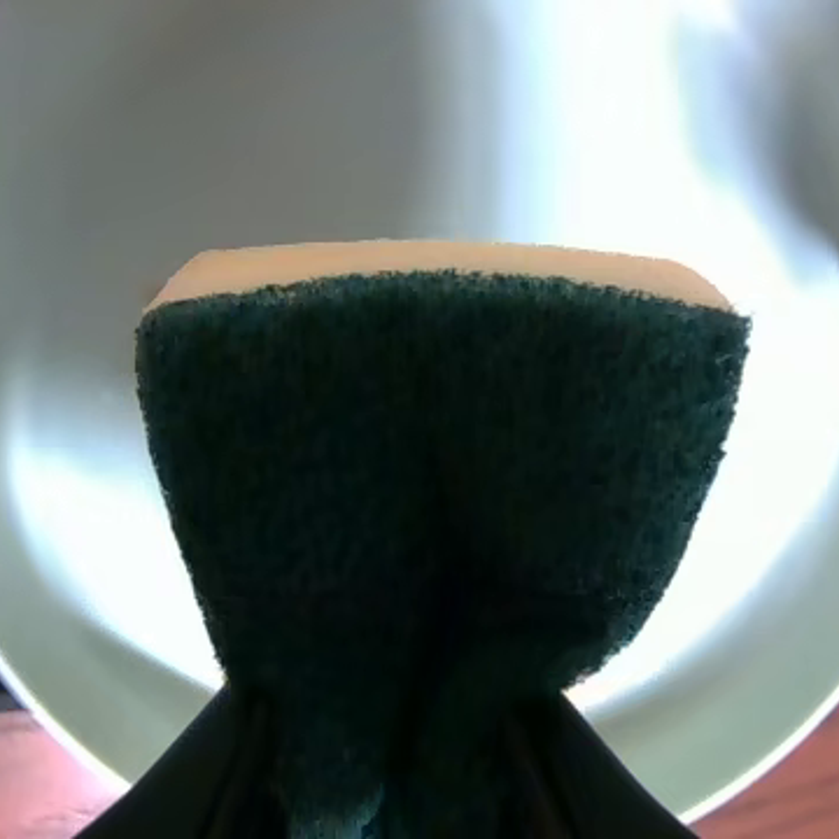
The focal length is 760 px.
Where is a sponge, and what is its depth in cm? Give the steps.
Position in the image: (439, 427)
Edges: (180, 541), (686, 541)
Apparent span = 686 - 180 = 506 px
Physical span ~ 5.0 cm
Distance = focal length * physical span / apparent span = 760 * 5.0 / 506 = 7.5 cm
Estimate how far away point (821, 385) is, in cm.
17.5
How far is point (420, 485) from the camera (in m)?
0.073
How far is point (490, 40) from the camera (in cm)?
14.5
